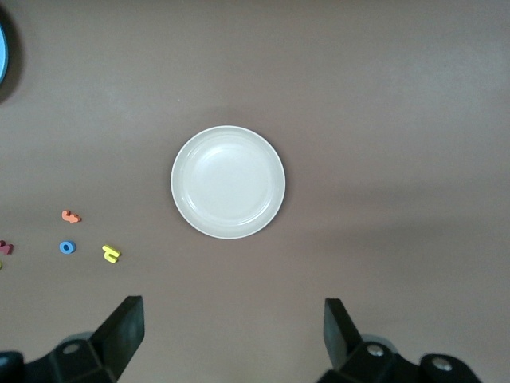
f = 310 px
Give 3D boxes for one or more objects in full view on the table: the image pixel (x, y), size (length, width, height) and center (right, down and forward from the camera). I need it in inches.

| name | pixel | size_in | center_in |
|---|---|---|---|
| white plate | [227, 182] | [7.7, 7.6, 0.7] | [-1.8, -0.5, 21.6] |

